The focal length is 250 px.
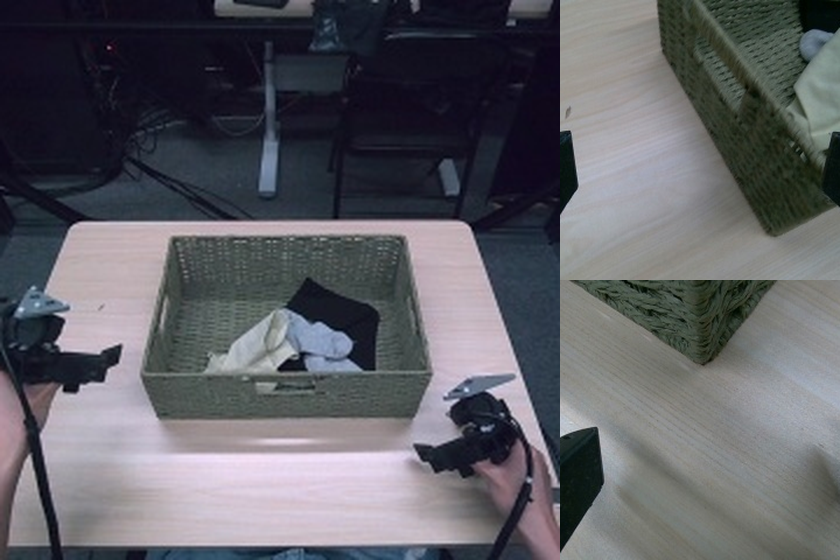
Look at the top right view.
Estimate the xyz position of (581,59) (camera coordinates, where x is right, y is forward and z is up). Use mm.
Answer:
(-154, 315, 105)

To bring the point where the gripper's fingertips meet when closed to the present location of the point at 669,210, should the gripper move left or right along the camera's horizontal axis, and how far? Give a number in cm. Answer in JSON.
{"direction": "left", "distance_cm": 3.1}

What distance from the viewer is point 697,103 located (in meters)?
0.276

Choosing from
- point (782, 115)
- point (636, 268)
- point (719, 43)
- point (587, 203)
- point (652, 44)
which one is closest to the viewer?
point (782, 115)

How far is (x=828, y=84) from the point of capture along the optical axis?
275mm

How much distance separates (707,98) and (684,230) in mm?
124

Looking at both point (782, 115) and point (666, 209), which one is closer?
point (782, 115)

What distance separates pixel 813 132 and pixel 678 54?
16.3 cm

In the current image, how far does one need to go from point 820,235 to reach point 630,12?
0.372m

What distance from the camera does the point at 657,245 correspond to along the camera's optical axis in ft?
0.711

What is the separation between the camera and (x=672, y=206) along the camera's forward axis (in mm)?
235

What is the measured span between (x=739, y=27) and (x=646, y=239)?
0.298 meters

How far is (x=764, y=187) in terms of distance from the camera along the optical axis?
0.665ft

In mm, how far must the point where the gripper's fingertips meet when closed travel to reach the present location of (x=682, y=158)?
148

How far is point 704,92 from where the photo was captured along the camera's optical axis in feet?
0.811

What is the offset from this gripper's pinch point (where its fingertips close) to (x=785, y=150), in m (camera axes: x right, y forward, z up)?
(0.051, 0.048, 0.000)

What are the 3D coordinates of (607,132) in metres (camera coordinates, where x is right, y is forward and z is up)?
(-0.101, 0.266, 0.008)

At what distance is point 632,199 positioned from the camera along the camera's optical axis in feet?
0.769

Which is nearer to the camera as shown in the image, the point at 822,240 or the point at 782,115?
the point at 782,115

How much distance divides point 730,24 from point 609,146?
0.235 metres

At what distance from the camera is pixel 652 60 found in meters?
0.323

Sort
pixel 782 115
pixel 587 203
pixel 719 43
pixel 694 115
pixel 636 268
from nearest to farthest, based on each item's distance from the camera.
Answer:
pixel 782 115, pixel 719 43, pixel 636 268, pixel 587 203, pixel 694 115

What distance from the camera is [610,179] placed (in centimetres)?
24.2

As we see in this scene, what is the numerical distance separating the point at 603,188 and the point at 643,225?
53mm

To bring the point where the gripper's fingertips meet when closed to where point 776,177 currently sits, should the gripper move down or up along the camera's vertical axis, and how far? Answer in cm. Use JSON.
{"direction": "down", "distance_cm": 2.0}

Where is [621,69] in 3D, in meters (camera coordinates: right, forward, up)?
(-0.100, 0.311, 0.089)

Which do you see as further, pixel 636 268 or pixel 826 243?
pixel 826 243
